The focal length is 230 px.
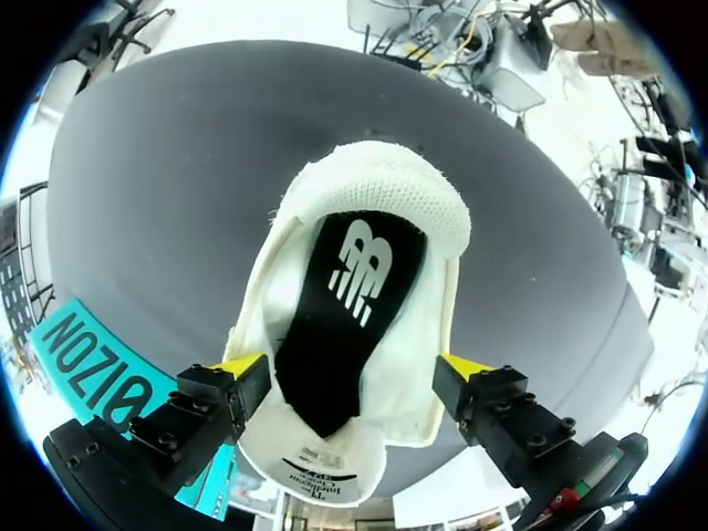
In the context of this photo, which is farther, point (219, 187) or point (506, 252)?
point (506, 252)

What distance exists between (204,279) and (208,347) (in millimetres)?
79

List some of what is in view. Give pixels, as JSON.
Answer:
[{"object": "black insole", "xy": [337, 320]}]

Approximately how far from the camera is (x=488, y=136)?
0.461 feet

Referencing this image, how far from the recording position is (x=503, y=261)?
17.4cm

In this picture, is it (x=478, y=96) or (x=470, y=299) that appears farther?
(x=478, y=96)

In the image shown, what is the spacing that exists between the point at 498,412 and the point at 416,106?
0.184 m

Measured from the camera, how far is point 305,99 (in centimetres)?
13.2

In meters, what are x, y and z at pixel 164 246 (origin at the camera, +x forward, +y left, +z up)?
(0.164, 0.179, 0.024)

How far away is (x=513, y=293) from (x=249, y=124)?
0.268 meters

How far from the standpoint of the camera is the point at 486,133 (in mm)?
140

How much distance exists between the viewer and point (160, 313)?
0.188 metres

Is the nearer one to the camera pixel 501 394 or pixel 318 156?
pixel 501 394

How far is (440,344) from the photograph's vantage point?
0.349 ft

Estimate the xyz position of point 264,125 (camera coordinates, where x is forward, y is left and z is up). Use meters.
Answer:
(0.138, 0.066, 0.107)

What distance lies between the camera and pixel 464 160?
5.83 inches

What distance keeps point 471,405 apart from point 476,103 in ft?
0.661

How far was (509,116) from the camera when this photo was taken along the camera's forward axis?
0.644 metres
